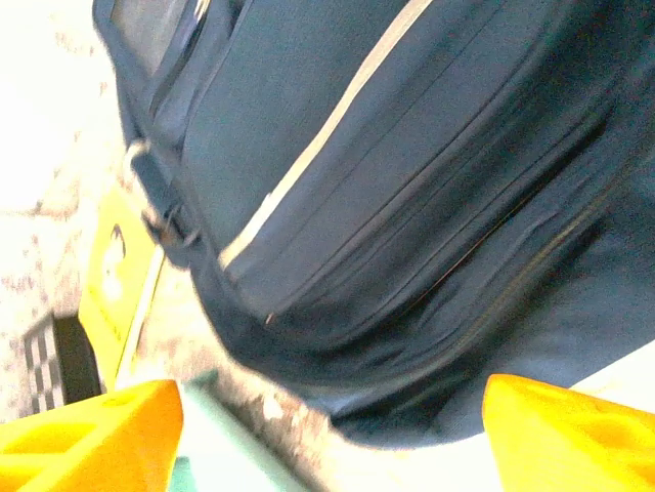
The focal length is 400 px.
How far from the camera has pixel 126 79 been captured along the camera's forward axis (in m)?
0.33

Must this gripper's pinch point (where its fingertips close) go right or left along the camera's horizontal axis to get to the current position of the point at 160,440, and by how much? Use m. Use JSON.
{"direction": "left", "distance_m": 0.037}

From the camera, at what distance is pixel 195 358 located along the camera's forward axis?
0.38 metres

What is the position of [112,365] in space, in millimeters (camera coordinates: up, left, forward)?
(-142, 258, 470)

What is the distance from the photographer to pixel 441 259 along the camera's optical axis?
0.16m

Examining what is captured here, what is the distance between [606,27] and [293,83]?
0.13m

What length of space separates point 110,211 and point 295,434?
36.8 centimetres

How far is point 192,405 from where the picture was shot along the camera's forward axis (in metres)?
0.32

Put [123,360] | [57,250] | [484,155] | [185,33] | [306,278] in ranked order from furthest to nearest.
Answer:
[57,250]
[123,360]
[185,33]
[306,278]
[484,155]

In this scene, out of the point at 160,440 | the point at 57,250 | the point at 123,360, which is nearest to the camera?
the point at 160,440

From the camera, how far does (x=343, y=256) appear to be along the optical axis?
19.0cm

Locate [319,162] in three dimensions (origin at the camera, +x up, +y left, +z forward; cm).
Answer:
(3.9, 0.5, 18.9)

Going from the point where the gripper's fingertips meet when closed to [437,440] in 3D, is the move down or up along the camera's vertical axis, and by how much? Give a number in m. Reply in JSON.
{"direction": "down", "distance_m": 0.043}

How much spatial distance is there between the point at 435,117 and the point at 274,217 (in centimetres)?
10.0

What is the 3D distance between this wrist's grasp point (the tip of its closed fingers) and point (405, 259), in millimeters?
91

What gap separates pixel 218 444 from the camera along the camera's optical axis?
29.6 cm

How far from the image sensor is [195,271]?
308 mm

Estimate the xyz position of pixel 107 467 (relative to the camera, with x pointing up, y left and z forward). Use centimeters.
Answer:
(-3.7, 3.7, 6.6)

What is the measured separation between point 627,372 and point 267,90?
20.9 centimetres

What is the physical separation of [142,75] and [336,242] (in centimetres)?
22.8

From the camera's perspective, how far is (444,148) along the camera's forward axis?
0.15 metres

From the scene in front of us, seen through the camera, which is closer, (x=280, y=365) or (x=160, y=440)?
(x=160, y=440)

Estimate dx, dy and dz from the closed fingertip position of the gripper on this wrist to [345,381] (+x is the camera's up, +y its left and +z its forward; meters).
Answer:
(-0.025, -0.006, 0.086)

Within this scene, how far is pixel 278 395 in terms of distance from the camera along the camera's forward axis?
1.003ft

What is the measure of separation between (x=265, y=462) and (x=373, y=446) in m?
0.14

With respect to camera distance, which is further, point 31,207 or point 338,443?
point 31,207

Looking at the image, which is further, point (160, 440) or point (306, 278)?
point (306, 278)
